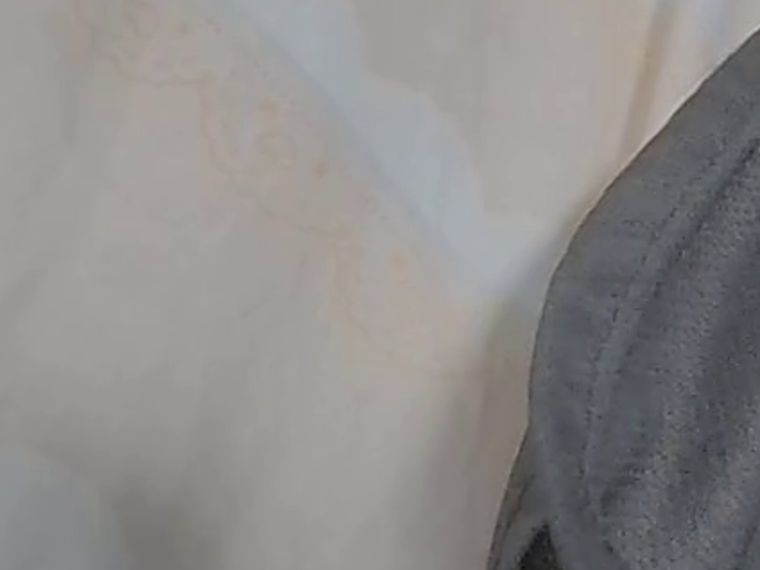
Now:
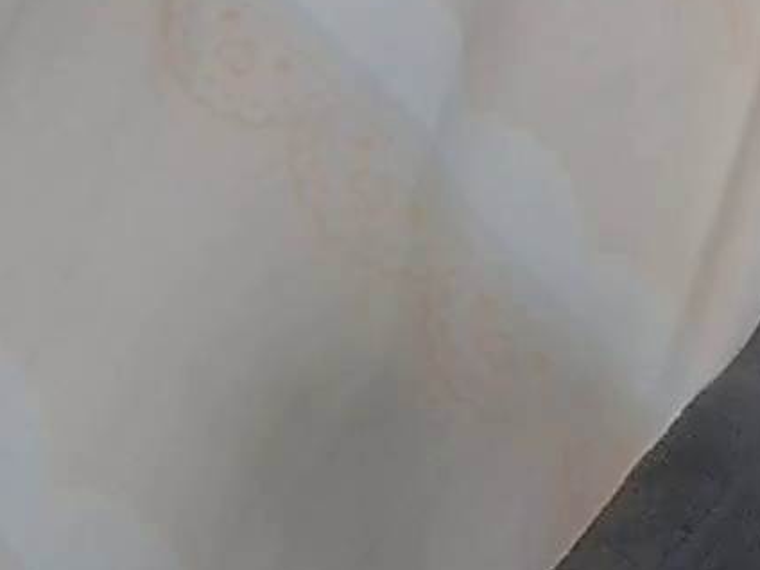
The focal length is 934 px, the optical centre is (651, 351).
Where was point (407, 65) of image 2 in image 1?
out of view
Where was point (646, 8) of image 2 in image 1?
out of view
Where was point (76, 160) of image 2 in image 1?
out of view
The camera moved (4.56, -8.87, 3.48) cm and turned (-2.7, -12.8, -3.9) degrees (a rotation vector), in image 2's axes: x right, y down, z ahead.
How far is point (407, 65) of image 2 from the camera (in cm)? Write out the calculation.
In image 1: out of view, so can't triangulate
Depth ≈ 13.2 cm
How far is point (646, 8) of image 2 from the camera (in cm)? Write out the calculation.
In image 1: out of view, so can't triangulate
Depth ≈ 15.2 cm
